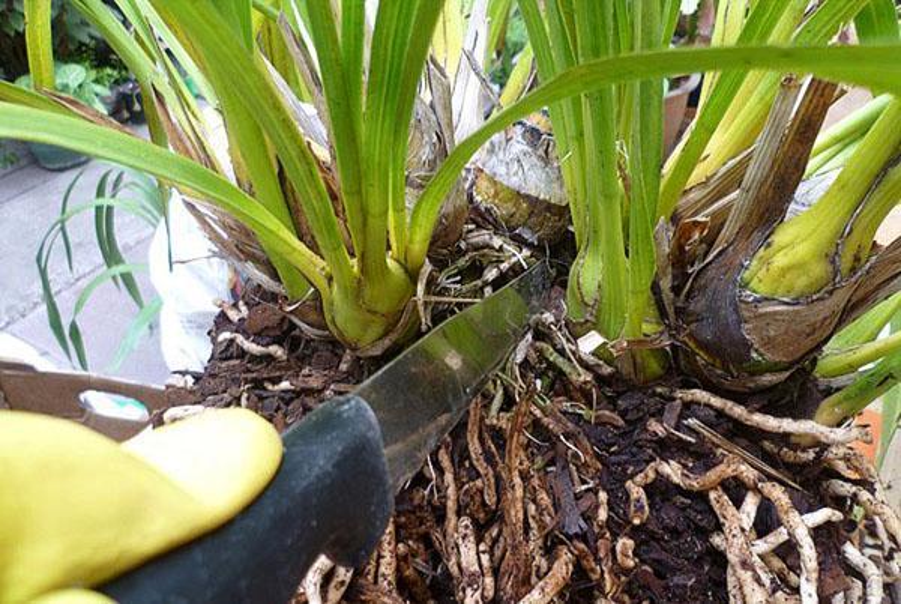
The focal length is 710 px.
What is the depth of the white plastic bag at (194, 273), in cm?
68.6
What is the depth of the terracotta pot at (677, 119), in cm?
110.9
